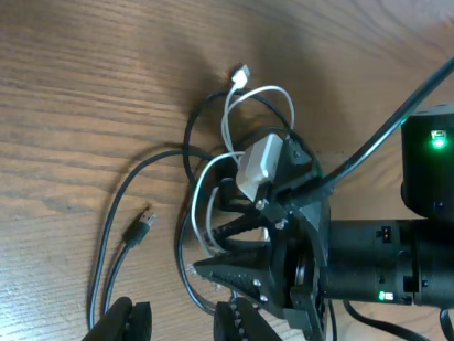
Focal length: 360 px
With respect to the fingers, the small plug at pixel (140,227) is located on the left.
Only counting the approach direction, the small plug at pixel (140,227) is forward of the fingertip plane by 18 centimeters.
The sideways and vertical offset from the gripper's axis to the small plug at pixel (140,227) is 3 centimeters to the left and 8 centimeters down.
